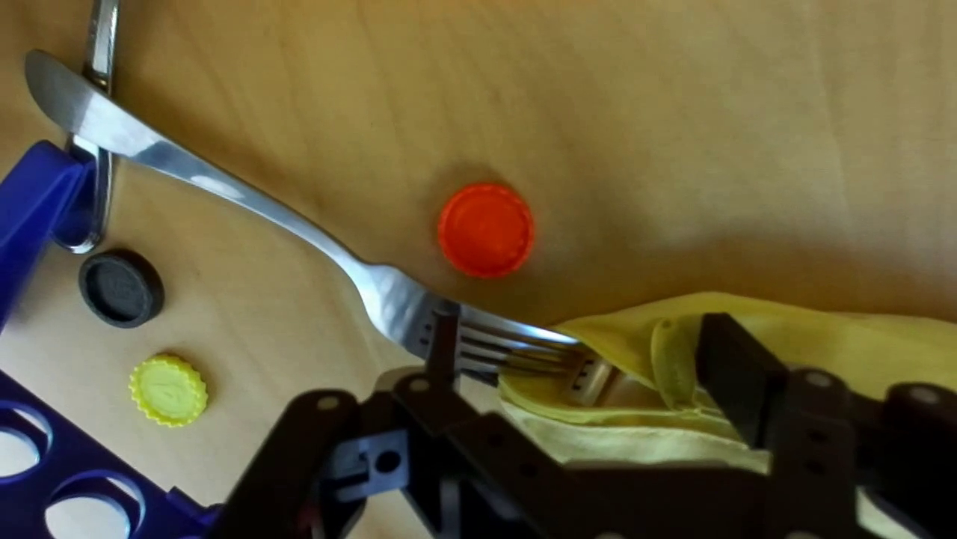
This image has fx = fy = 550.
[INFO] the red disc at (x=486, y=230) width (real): 1.3 inches
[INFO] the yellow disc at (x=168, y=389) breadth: 1.3 inches
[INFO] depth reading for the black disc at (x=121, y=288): 8.5 inches
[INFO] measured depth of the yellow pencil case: 6.2 inches
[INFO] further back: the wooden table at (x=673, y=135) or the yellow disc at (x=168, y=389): the yellow disc
